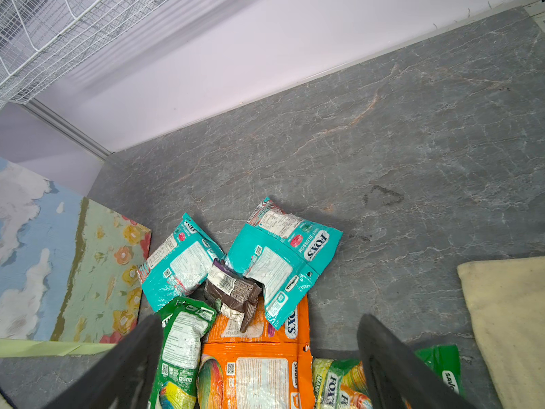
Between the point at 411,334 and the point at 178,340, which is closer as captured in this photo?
the point at 411,334

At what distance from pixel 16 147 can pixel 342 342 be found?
3.125 feet

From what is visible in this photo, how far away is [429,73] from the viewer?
0.39 m

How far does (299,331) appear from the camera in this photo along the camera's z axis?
0.28 meters

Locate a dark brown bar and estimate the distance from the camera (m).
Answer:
(232, 294), 0.305 m

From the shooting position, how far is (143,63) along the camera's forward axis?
54.1cm

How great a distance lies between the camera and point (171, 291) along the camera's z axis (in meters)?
0.37

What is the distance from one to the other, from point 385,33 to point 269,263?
1.559ft

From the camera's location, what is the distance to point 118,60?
53.9 centimetres

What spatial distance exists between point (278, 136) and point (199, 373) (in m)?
0.39

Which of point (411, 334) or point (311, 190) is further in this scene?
point (311, 190)

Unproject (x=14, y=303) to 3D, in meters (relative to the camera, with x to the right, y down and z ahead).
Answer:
(-0.303, 0.109, 0.255)

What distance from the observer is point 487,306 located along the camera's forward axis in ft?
0.76

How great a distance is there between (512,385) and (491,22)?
18.91 inches

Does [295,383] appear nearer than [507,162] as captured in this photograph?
Yes

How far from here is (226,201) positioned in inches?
17.77

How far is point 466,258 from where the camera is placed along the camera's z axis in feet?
0.87

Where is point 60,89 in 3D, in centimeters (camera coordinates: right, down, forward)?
(-61.7, -31.2, 62.0)
